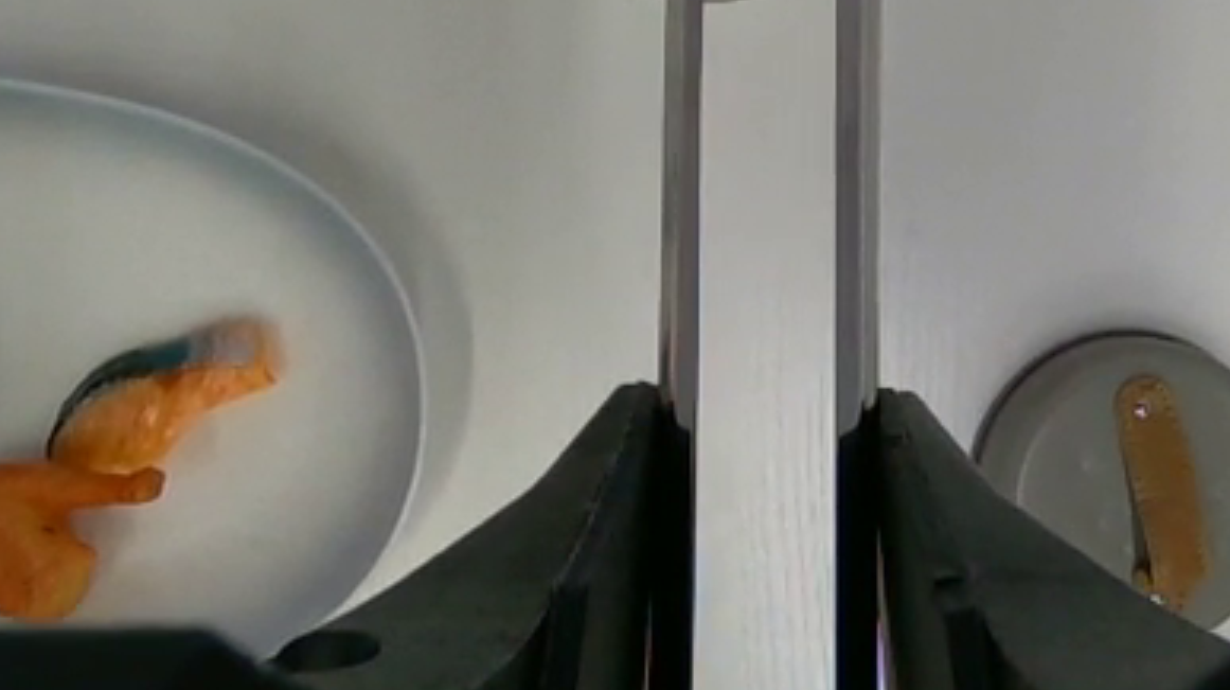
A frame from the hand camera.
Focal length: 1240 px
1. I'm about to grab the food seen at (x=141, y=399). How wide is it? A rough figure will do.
The real width of the food seen at (x=141, y=399) is roughly 3 centimeters.
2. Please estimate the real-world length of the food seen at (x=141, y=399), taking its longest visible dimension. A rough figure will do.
Measured along its longest side, the food seen at (x=141, y=399) is about 7 centimeters.
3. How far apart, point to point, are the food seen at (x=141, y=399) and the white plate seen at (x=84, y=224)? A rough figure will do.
Measured point to point, the food seen at (x=141, y=399) and the white plate seen at (x=84, y=224) are 6 centimeters apart.
